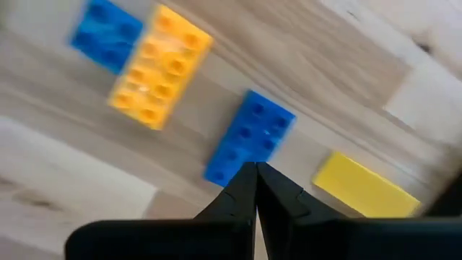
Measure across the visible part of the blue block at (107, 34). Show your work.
Actual size ≈ 3.0 cm
Edges: (81, 21), (132, 48)
Size in pixels = sqrt((132 - 81)^2 + (48 - 21)^2) = 58 px
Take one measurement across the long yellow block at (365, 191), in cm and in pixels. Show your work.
Actual size ≈ 3.2 cm
Edges: (355, 209), (376, 174)
Size in pixels = sqrt((376 - 355)^2 + (209 - 174)^2) = 41 px
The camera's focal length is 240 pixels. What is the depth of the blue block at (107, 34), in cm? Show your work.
Distance from the camera = focal length * actual size / size in pixels = 240 * 3.0 / 58 = 12.4 cm
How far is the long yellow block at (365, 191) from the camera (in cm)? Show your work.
Distance from the camera = focal length * actual size / size in pixels = 240 * 3.2 / 41 = 18.7 cm
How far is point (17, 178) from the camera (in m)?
0.164
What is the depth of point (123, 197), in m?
0.174
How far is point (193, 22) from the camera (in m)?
0.144
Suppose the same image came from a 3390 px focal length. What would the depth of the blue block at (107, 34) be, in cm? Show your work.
Distance from the camera = focal length * actual size / size in pixels = 3390 * 3.0 / 58 = 175.3 cm
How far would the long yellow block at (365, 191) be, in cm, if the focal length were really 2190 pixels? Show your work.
Distance from the camera = focal length * actual size / size in pixels = 2190 * 3.2 / 41 = 170.9 cm
